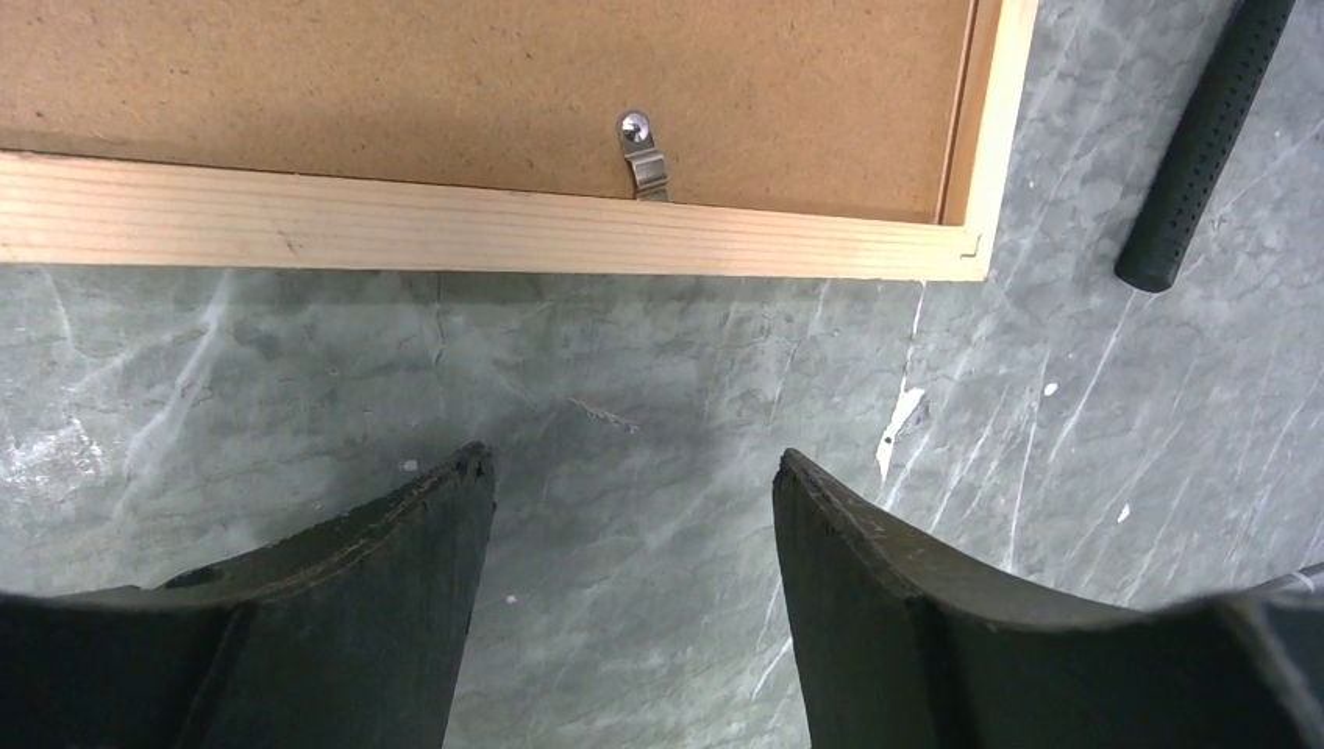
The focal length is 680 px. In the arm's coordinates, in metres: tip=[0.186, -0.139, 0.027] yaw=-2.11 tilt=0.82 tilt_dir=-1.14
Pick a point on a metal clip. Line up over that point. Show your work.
Metal clip: at (645, 159)
Where the gripper would land: (594, 433)
Offset right in the picture: about 0.005 m
Offset up in the picture: about 0.064 m
Picture right, in the arm's axes = (cos(yaw), sin(yaw)) = (cos(-2.11), sin(-2.11)) = (-0.513, -0.858)
Picture up, in the arm's axes = (-sin(yaw), cos(yaw)) = (0.858, -0.513)
Move = offset right * picture right + offset up * picture up = 0.005 * (-0.513, -0.858) + 0.064 * (0.858, -0.513) = (0.052, -0.037) m
Goal = tip + move = (0.186, -0.139) + (0.052, -0.037) = (0.238, -0.176) m
Length of the move = sqrt(0.052^2 + (-0.037)^2) = 0.064 m
Lined up before the move (within 0.02 m)? 0.064 >= 0.02, so no
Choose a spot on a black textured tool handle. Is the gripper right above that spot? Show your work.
Black textured tool handle: at (1201, 141)
Where the gripper would land: (594, 433)
Offset right in the picture: about 0.238 m
Offset up in the picture: about 0.082 m
Picture right, in the arm's axes = (cos(yaw), sin(yaw)) = (cos(-2.11), sin(-2.11)) = (-0.513, -0.858)
Picture up, in the arm's axes = (-sin(yaw), cos(yaw)) = (0.858, -0.513)
Move = offset right * picture right + offset up * picture up = 0.238 * (-0.513, -0.858) + 0.082 * (0.858, -0.513) = (-0.052, -0.246) m
Goal = tip + move = (0.186, -0.139) + (-0.052, -0.246) = (0.134, -0.385) m
Length of the move = sqrt((-0.052)^2 + (-0.246)^2) = 0.251 m
Lined up (within 0.02 m)? 0.251 >= 0.02, so no
